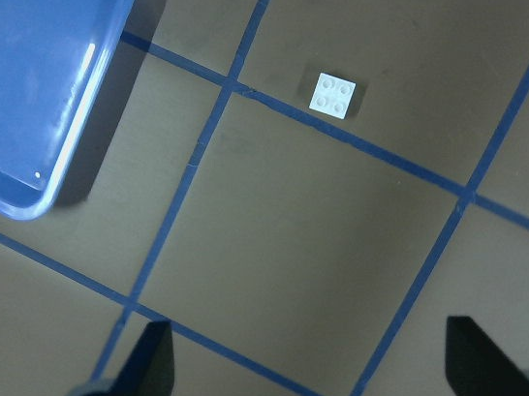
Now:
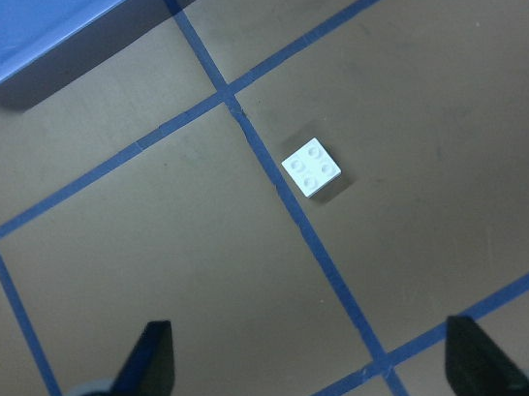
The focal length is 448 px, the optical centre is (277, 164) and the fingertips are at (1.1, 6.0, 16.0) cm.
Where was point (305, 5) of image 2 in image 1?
out of view
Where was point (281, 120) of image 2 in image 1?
[285, 76]
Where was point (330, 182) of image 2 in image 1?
[352, 97]
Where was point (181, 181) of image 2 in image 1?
[244, 167]
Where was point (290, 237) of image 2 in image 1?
[347, 155]
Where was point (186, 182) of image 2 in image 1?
[248, 166]
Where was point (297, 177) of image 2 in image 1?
[328, 109]
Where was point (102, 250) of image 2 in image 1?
[221, 252]
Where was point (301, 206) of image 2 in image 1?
[341, 128]
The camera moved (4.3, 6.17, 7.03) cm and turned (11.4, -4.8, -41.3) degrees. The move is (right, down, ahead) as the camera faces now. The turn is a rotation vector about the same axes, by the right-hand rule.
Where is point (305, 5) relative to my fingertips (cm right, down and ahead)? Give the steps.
Match in image 1: out of view, so can't triangulate
Depth by eye ≈ 35.4 cm
Right of the camera = (x − centre x) × depth / focal length = (305 − 277) × 35.4 / 448 = 2.2 cm
Down from the camera = (y − centre y) × depth / focal length = (5 − 164) × 35.4 / 448 = -12.6 cm
From the fingertips = (right, down, depth) − fingertips = (2.2, -12.6, 35.4) − (1.1, 6.0, 16.0) = (1.1, -18.6, 19.4) cm
Between the fingers? no
